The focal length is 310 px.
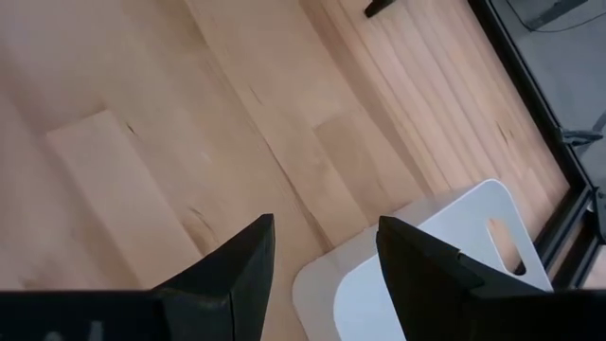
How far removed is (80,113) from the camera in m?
0.21

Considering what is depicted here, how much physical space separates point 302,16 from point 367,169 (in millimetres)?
167

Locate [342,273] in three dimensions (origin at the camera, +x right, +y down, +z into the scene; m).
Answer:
(0.025, 0.062, 0.190)

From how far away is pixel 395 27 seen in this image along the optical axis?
36.4cm

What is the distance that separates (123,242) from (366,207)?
0.20 m

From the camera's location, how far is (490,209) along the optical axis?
0.898ft

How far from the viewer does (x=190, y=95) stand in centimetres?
24.5

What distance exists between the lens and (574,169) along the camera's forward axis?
443mm

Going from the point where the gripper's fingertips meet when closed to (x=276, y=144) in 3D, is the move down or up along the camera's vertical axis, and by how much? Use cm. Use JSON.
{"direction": "up", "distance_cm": 4.3}

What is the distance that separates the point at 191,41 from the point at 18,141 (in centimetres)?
14.0

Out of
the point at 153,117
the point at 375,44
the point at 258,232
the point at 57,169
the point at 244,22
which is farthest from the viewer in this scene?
the point at 375,44

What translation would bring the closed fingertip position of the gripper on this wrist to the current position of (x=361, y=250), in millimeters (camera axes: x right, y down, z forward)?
(31, 37, 111)

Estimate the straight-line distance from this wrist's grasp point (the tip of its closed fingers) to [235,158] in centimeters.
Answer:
15.9

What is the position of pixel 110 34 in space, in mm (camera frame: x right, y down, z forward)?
(-144, -103, 229)

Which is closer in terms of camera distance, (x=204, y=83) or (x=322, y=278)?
(x=322, y=278)

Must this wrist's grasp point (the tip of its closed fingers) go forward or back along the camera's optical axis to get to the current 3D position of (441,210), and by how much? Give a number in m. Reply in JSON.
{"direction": "forward", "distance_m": 0.117}

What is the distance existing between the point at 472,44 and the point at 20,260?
524 millimetres

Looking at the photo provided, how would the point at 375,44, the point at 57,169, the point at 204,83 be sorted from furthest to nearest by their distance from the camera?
1. the point at 375,44
2. the point at 204,83
3. the point at 57,169

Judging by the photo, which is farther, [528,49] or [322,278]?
[528,49]

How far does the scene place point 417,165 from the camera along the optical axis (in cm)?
33.5

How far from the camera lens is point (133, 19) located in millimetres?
239

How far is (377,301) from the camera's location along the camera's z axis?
0.28 meters

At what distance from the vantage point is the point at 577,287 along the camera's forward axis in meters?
0.38

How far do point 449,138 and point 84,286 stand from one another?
0.38 meters

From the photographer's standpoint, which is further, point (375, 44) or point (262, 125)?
point (375, 44)

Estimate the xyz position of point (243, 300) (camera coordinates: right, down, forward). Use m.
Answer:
(-0.012, 0.027, 0.066)

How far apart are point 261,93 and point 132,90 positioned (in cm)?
10.2
